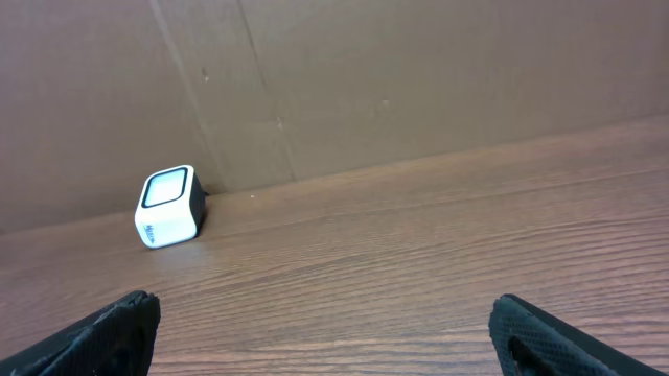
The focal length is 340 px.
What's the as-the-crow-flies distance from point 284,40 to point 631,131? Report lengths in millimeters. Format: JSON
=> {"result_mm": 565}
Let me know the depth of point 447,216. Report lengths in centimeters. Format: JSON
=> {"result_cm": 44}
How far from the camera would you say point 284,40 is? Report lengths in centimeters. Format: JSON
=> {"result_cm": 55}
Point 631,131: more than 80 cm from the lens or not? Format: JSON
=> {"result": false}
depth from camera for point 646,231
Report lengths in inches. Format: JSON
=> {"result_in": 13}
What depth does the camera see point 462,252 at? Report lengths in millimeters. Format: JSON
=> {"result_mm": 371}
